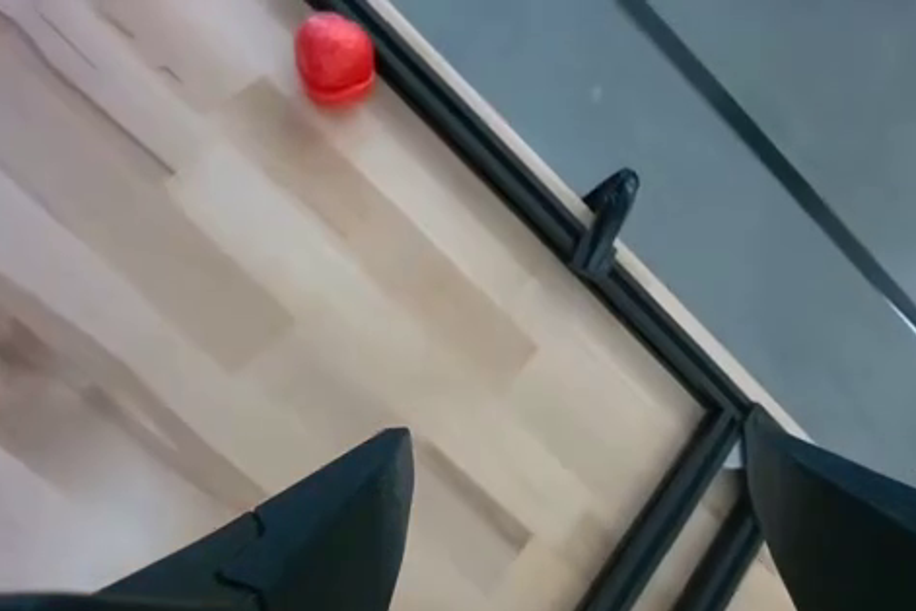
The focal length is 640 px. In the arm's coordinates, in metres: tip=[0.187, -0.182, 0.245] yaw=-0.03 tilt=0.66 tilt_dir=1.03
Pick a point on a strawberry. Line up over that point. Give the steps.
Strawberry: at (335, 57)
Where the gripper would land: (392, 471)
Gap right in the picture ≈ -0.048 m
Gap up in the picture ≈ 0.217 m
Picture right, in the arm's axes = (cos(yaw), sin(yaw)) = (cos(-0.03), sin(-0.03)) = (1.000, -0.030)
Picture up, in the arm's axes = (-sin(yaw), cos(yaw)) = (0.030, 1.000)
Move = gap right × picture right + gap up × picture up = -0.048 × (1.000, -0.030) + 0.217 × (0.030, 1.000) = (-0.041, 0.218) m
Goal = tip + move = (0.187, -0.182) + (-0.041, 0.218) = (0.146, 0.036) m
Length of the move = √((-0.041)² + 0.218²) = 0.222 m
Lined up already (within 0.02 m)? 0.222 ≥ 0.02, so no
